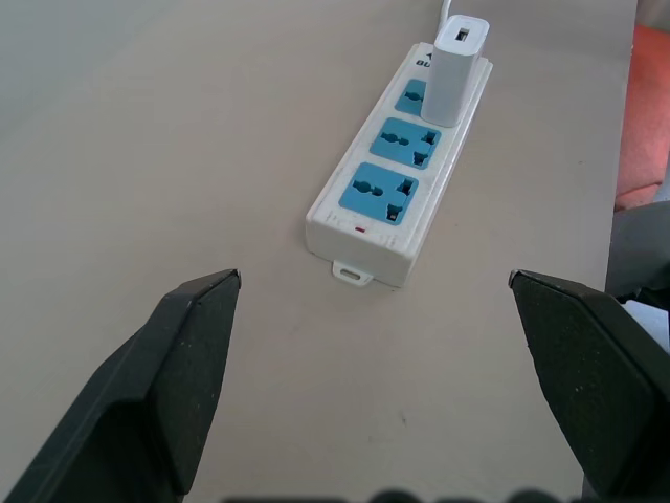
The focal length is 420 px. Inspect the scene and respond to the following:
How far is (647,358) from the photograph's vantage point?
63 mm

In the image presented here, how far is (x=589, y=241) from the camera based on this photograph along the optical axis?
0.752 feet

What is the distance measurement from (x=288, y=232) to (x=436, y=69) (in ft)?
0.380

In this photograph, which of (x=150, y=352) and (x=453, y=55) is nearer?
(x=150, y=352)

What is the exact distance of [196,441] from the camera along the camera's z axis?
0.072 meters

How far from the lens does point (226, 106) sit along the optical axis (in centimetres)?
28.5

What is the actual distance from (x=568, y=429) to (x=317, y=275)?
15.3 cm

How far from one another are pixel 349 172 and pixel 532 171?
124 millimetres

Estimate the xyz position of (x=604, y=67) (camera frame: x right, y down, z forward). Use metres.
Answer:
(0.207, -0.143, 0.313)

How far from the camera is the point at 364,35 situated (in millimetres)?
331

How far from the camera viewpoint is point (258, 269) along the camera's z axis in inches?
8.68

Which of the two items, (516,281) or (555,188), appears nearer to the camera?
(516,281)

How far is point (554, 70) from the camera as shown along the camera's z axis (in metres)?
0.310

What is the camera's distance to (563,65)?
1.028 ft

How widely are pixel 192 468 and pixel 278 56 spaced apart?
0.310 m

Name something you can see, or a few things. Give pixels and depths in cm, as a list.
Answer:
- white charger [453, 70]: 20.7 cm

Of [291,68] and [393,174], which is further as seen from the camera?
[291,68]

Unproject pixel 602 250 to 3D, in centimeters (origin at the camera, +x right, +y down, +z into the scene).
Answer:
(14.8, -0.1, 22.6)
